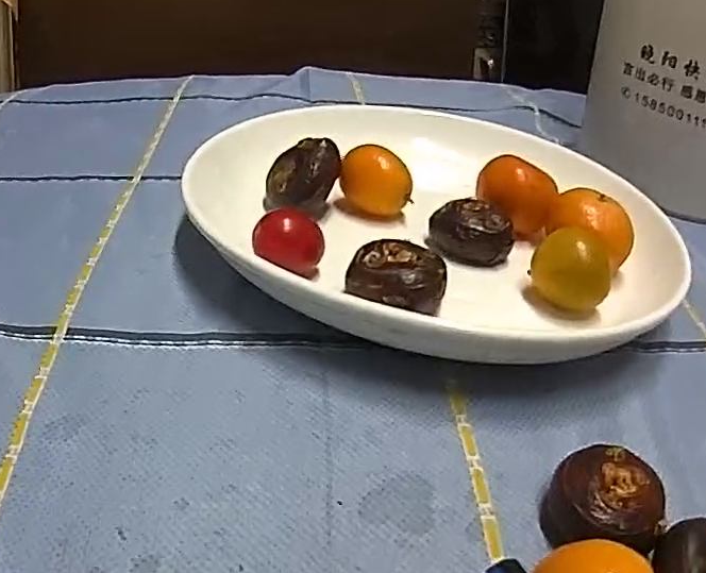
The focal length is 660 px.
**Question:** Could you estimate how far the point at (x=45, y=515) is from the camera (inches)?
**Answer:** 6.8

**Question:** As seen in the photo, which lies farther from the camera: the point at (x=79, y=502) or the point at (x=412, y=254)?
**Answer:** point at (x=412, y=254)

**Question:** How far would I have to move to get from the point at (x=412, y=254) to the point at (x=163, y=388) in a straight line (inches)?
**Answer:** 4.4

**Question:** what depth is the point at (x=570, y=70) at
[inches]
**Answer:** 45.1

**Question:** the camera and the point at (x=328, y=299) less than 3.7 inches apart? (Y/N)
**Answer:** N

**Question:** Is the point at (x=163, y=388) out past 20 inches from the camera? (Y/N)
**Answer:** N

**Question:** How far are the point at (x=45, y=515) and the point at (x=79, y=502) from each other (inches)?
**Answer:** 0.5

